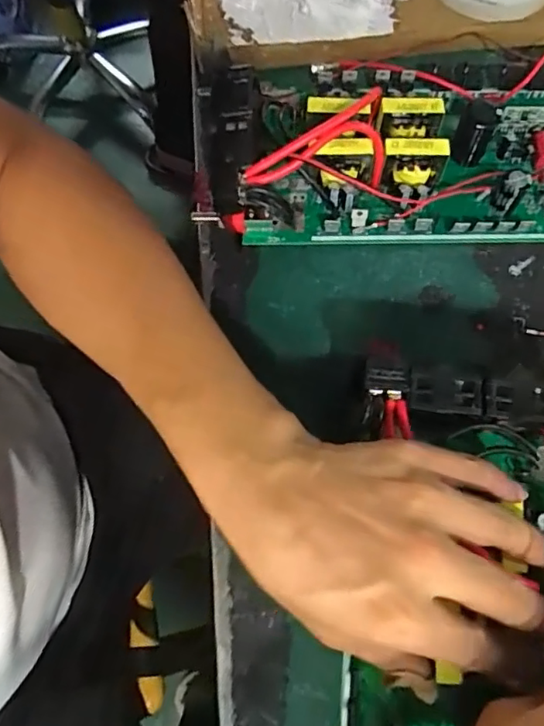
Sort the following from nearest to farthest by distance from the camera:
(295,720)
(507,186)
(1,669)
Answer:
1. (295,720)
2. (507,186)
3. (1,669)

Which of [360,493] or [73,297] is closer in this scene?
[360,493]

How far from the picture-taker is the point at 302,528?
240 millimetres

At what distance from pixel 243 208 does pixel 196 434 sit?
5.91 inches

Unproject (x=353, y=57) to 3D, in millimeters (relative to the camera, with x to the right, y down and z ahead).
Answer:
(62, -227, 397)

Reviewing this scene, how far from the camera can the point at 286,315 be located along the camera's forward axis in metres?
0.36

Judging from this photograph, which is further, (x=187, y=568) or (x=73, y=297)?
(x=187, y=568)

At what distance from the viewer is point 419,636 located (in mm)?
217

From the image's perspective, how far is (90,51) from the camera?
1198 mm

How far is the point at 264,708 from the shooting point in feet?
1.00

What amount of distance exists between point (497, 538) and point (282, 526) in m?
0.10

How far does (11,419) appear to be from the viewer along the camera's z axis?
412 mm

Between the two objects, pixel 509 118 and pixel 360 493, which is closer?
pixel 360 493

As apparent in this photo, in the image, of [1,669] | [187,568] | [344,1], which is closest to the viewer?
[1,669]

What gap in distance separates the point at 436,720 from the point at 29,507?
269 mm

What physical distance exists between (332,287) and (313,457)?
0.15 metres

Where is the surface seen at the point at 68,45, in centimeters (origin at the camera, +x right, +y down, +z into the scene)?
(-42.4, -68.1, 120.2)

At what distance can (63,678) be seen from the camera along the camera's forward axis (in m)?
0.45

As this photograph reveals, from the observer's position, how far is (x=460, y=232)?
1.175 feet

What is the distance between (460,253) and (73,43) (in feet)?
3.84

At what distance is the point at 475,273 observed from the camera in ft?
1.18

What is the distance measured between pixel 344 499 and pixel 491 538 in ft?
0.23

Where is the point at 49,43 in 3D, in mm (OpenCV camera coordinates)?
(-468, -691, 1214)
